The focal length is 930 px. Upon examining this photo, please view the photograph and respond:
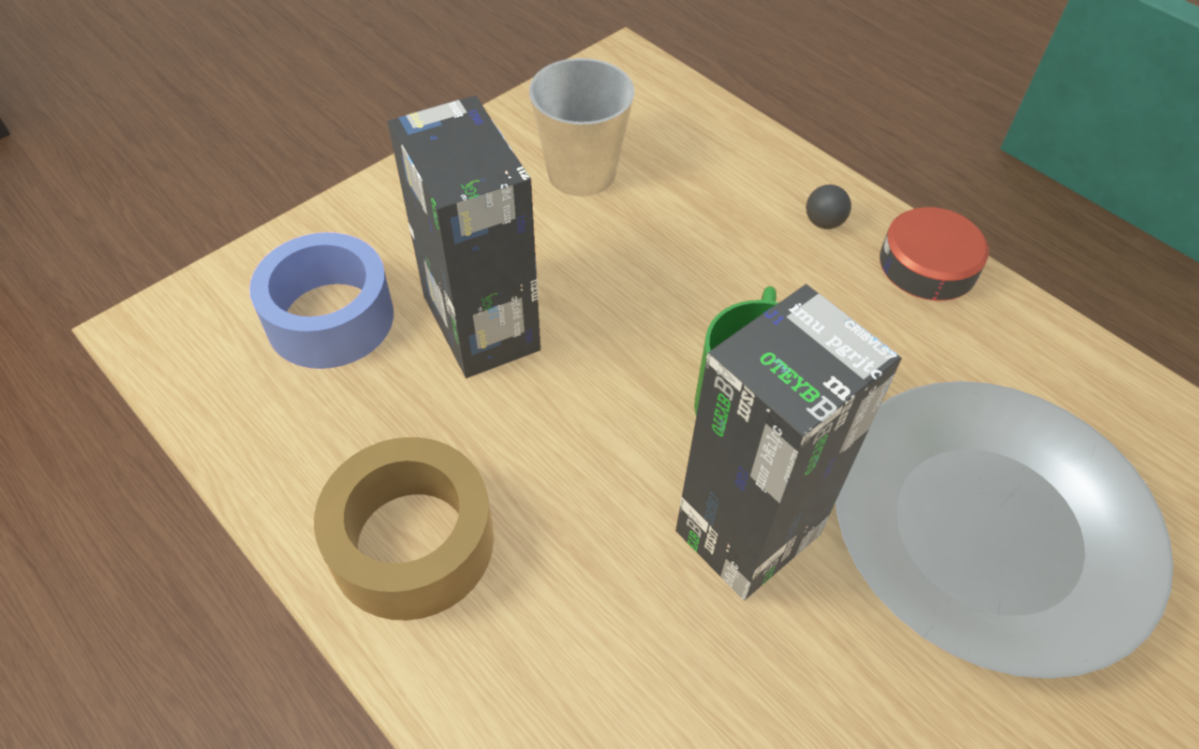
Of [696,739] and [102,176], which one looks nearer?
[696,739]

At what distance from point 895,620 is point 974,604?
56 millimetres

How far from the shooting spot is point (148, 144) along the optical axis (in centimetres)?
183.4

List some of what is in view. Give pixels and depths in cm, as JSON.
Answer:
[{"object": "cup", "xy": [582, 144], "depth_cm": 80.3}, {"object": "plate", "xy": [1006, 531], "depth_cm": 66.4}]

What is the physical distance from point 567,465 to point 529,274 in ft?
0.473

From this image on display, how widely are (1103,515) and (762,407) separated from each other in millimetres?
343

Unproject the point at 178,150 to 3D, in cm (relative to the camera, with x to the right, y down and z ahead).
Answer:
(-82.5, -44.0, 182.6)

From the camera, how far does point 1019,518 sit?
67.0 centimetres

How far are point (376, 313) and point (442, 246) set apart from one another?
139 millimetres

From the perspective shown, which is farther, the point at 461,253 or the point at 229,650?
the point at 229,650

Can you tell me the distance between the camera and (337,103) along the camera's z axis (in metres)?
1.918

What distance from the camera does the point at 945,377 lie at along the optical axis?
748 millimetres

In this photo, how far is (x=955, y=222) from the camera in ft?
2.635

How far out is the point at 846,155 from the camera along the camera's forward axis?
1849 mm

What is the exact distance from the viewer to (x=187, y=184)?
5.803 feet

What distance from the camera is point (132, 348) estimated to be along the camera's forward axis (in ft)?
2.467

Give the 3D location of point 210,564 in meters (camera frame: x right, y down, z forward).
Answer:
(-0.550, 0.268, 1.316)

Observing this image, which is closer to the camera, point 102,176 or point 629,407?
point 629,407
